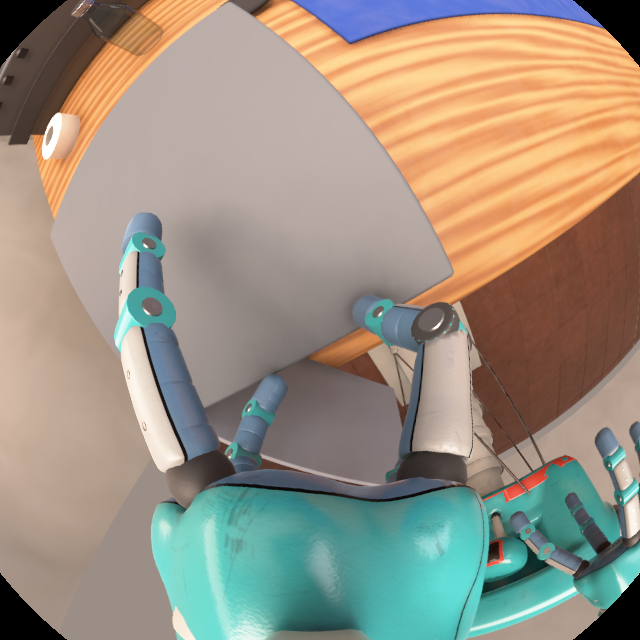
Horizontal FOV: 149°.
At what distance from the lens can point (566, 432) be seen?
1185 mm

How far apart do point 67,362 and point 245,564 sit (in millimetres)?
1373

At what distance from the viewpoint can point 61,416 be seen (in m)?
0.57

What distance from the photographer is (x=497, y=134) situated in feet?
0.63

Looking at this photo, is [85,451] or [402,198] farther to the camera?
[85,451]

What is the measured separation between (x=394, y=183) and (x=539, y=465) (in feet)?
7.99

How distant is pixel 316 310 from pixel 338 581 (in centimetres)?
11.1

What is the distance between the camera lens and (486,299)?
98.4 cm

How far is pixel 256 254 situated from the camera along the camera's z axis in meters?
0.11

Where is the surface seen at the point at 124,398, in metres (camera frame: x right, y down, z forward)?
(-0.990, 0.398, 0.924)

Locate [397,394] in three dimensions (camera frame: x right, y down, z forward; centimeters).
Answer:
(36.6, 35.2, 108.6)

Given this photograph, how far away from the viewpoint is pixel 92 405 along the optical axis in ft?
2.44

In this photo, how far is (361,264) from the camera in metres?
0.11

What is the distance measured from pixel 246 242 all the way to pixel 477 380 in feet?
4.78

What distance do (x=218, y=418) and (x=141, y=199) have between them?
188 millimetres

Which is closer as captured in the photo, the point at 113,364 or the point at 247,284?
the point at 247,284

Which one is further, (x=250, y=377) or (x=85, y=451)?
(x=85, y=451)

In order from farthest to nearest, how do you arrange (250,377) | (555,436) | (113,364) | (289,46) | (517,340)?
(555,436) > (517,340) > (113,364) > (250,377) > (289,46)

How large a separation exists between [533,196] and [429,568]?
39.6 centimetres

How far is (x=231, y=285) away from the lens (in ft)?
0.40

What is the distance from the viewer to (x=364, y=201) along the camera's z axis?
9.9cm

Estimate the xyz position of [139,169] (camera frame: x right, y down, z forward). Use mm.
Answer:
(-105, -88, 97)

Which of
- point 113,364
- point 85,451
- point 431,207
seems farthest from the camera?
point 113,364
